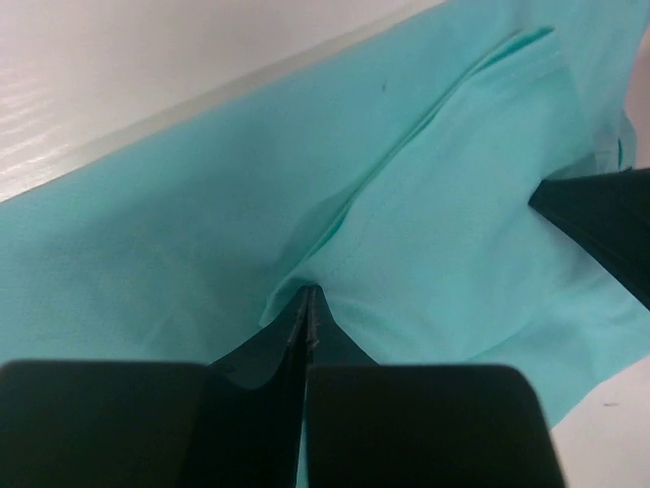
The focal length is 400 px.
Of pixel (541,304) and pixel (141,460), the one farther from the camera is pixel (541,304).
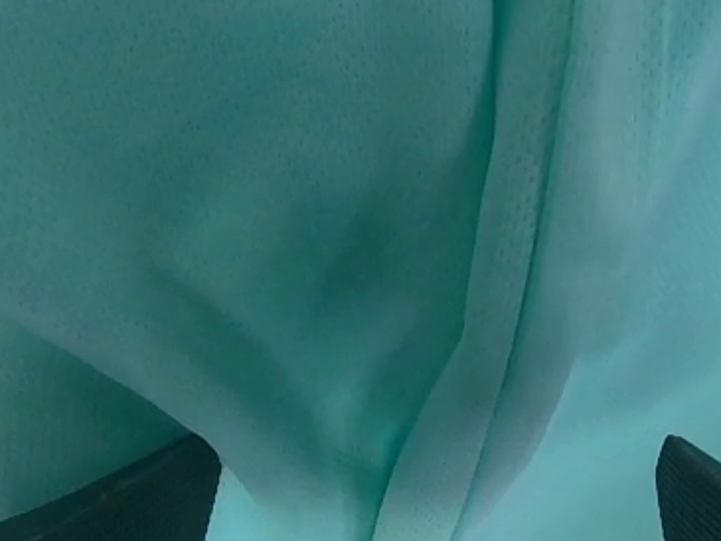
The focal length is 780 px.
Of pixel (87,443) and pixel (646,326), the one farther from the camera is pixel (646,326).
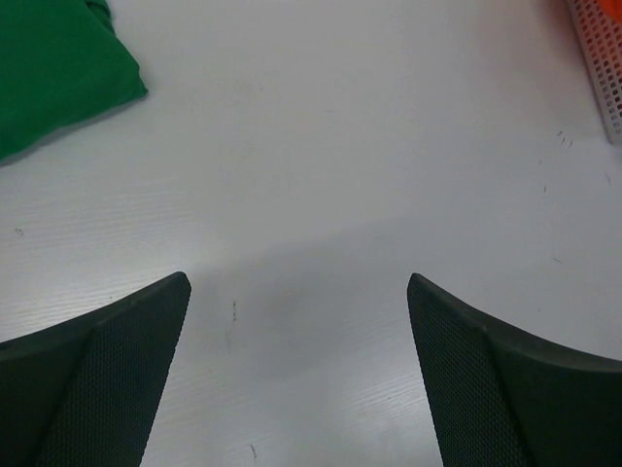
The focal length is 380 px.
Of pixel (527,170) and pixel (328,302), the one farther from the camera is pixel (527,170).
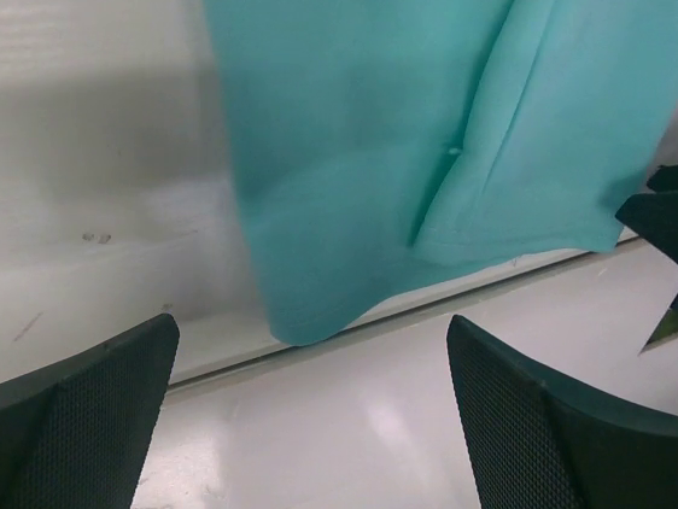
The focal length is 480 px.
Of pixel (660,169) and pixel (197,148), the one farther from the camera is pixel (660,169).
